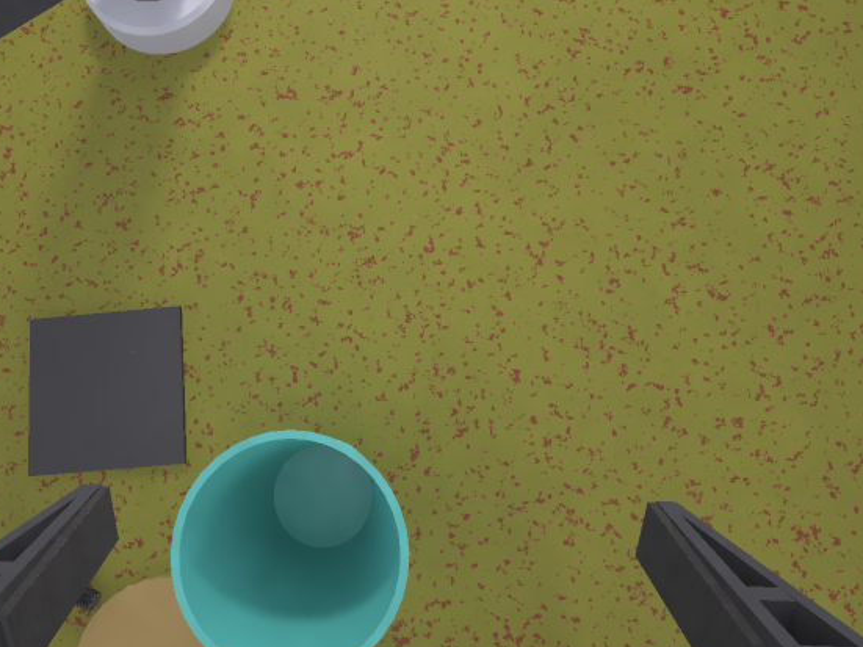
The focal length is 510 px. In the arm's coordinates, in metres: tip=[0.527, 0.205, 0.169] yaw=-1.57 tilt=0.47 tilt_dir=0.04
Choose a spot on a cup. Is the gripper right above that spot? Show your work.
Cup: at (290, 556)
Going straight down, the gripper lands at: (382, 437)
Gap right in the picture ≈ -0.043 m
Gap up in the picture ≈ -0.056 m
Picture right, in the arm's axes = (cos(yaw), sin(yaw)) = (cos(-1.57), sin(-1.57)) = (0.001, -1.000)
Picture up, in the arm's axes = (-sin(yaw), cos(yaw)) = (1.000, 0.001)
Move = gap right × picture right + gap up × picture up = -0.043 × (0.001, -1.000) + (-0.056) × (1.000, 0.001) = (-0.056, 0.043) m
New position = tip + move = (0.527, 0.205) + (-0.056, 0.043) = (0.471, 0.248) m
Distance to move = √((-0.056)² + 0.043²) = 0.071 m
Lined up (within 0.02 m)? 0.071 ≥ 0.02, so no
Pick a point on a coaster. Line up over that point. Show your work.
Coaster: at (148, 646)
Going straight down, the gripper lands at: (382, 437)
Gap right in the picture ≈ -0.119 m
Gap up in the picture ≈ -0.109 m
Picture right, in the arm's axes = (cos(yaw), sin(yaw)) = (cos(-1.57), sin(-1.57)) = (0.001, -1.000)
Picture up, in the arm's axes = (-sin(yaw), cos(yaw)) = (1.000, 0.001)
Move = gap right × picture right + gap up × picture up = -0.119 × (0.001, -1.000) + (-0.109) × (1.000, 0.001) = (-0.109, 0.119) m
New position = tip + move = (0.527, 0.205) + (-0.109, 0.119) = (0.418, 0.324) m
Distance to move = √((-0.109)² + 0.119²) = 0.161 m
Lined up before the move (within 0.02 m)? 0.161 ≥ 0.02, so no
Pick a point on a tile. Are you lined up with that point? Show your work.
Tile: at (107, 392)
Going straight down, the gripper lands at: (382, 437)
Gap right in the picture ≈ -0.154 m
Gap up in the picture ≈ 0.020 m
Picture right, in the arm's axes = (cos(yaw), sin(yaw)) = (cos(-1.57), sin(-1.57)) = (0.001, -1.000)
Picture up, in the arm's axes = (-sin(yaw), cos(yaw)) = (1.000, 0.001)
Move = gap right × picture right + gap up × picture up = -0.154 × (0.001, -1.000) + 0.020 × (1.000, 0.001) = (0.020, 0.154) m
New position = tip + move = (0.527, 0.205) + (0.020, 0.154) = (0.547, 0.359) m
Distance to move = √(0.020² + 0.154²) = 0.155 m
Lined up (within 0.02 m)? 0.155 ≥ 0.02, so no
